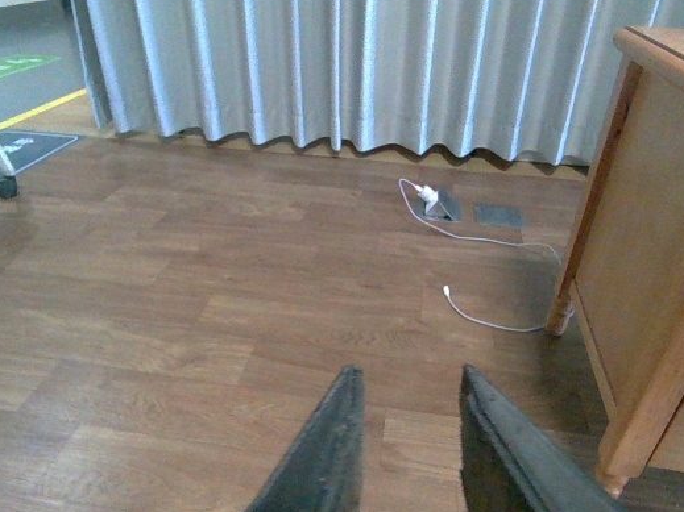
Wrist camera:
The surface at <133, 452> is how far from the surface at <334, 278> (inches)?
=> 21.4in
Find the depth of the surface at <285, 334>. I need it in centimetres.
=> 97.9cm
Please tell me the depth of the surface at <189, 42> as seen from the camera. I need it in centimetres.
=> 166.4cm
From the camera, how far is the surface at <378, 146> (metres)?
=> 1.787m
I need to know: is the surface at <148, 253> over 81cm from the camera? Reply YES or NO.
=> YES
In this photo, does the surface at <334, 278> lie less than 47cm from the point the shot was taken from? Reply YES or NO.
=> NO
